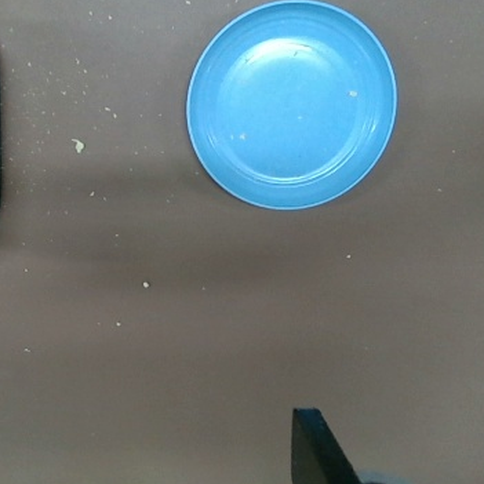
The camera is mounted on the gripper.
**Question:** Is the end effector offset to the right relative to the blue plate at (290, 101)?
a. Yes b. No
**Answer:** b

**Question:** Gripper should close in on the blue plate at (290, 101). Down or up in the image?
a. down b. up
**Answer:** b

